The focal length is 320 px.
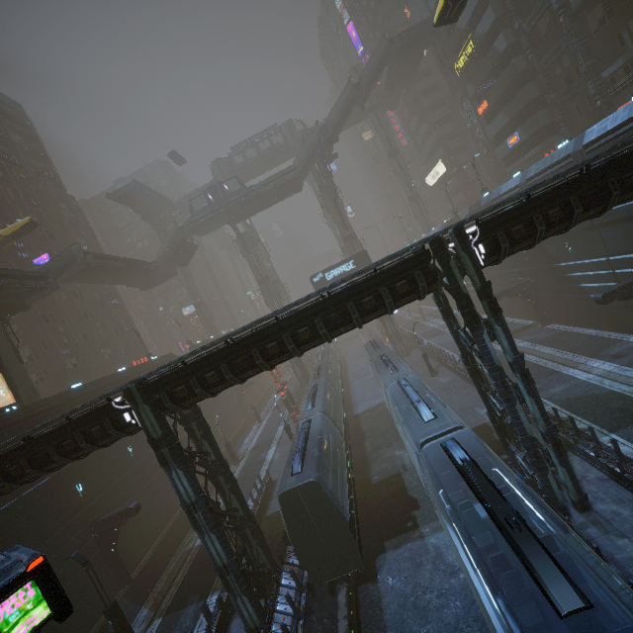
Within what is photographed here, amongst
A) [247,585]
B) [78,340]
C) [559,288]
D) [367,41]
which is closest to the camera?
[247,585]

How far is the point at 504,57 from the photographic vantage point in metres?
34.2

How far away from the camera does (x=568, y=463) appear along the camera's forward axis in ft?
39.8

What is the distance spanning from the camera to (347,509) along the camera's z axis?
15.3 metres

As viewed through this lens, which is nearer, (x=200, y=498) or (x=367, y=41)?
(x=200, y=498)

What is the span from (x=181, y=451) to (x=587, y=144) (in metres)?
28.4

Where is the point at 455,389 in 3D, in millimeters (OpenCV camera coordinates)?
(11800, 6173, 26875)

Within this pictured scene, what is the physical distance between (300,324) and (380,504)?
14059 millimetres

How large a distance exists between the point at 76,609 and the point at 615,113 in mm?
42408

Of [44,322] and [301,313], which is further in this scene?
[44,322]

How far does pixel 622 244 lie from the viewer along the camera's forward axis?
20.1 meters

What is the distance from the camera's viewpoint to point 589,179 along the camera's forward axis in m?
10.8

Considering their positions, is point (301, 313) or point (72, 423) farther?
point (72, 423)

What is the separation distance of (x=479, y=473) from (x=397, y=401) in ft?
33.9

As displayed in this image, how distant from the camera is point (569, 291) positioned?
26219mm

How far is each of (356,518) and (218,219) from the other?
4288cm

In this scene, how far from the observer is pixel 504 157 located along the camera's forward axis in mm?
41250

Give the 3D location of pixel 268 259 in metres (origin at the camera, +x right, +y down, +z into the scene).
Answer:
(-9.44, -11.20, 62.31)

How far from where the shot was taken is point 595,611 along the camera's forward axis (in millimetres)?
6688

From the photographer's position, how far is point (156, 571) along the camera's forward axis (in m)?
21.6

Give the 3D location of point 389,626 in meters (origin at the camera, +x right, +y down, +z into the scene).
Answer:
(2.89, 12.34, 12.59)

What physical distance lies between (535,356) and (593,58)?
26313 millimetres

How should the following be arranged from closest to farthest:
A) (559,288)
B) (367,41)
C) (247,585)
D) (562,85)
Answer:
1. (247,585)
2. (559,288)
3. (562,85)
4. (367,41)
